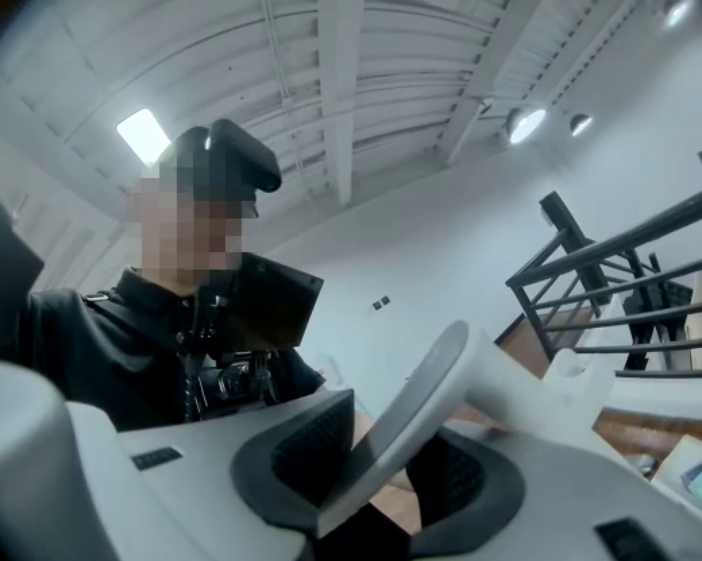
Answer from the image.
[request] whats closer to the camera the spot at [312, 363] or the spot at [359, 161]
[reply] spot at [312, 363]
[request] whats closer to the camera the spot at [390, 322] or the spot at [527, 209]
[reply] spot at [390, 322]
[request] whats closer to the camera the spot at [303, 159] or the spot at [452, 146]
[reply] spot at [303, 159]
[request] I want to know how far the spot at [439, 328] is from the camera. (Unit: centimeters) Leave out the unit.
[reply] 225
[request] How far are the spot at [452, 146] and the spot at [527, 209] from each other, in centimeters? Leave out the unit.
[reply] 168
